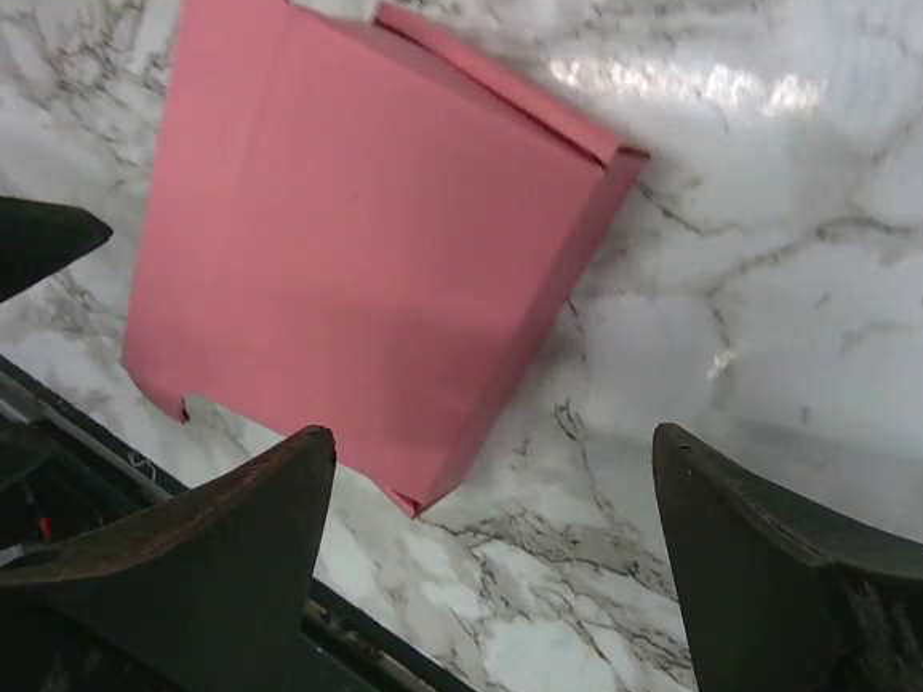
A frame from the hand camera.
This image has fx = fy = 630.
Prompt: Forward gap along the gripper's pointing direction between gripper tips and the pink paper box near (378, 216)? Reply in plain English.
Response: Measured along the approach axis, the fingertips are short of the pink paper box by 5cm.

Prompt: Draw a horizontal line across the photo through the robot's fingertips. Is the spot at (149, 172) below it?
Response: No.

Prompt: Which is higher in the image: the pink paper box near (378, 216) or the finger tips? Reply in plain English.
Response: The pink paper box near (378, 216) is higher in the image.

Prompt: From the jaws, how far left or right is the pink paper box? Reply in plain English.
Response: To be in line with the pink paper box, the fingertips should slide 3cm to the left.

